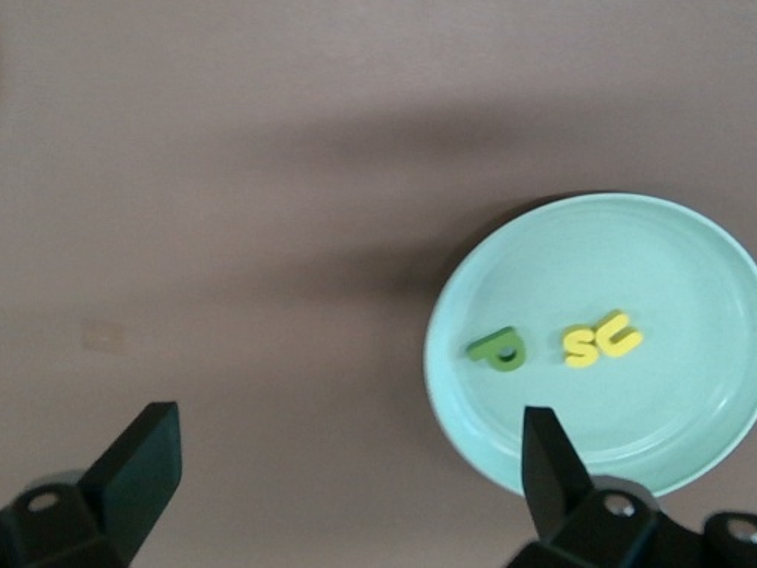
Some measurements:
Prompt: How far apart sideways are the gripper tips and the plate @ (691, 282), and in what direction, in mm? Leave out the unit. Count right as positive.
Response: 185

Prompt: The distance from the gripper fingertips to the green round-bodied letter @ (497, 350) is what, in mm? Leave out the unit.
Response: 204

Prompt: By how much should the gripper move forward to bring its tips level with the plate @ (691, 282), in mm? Leave out the unit.
Response: 173

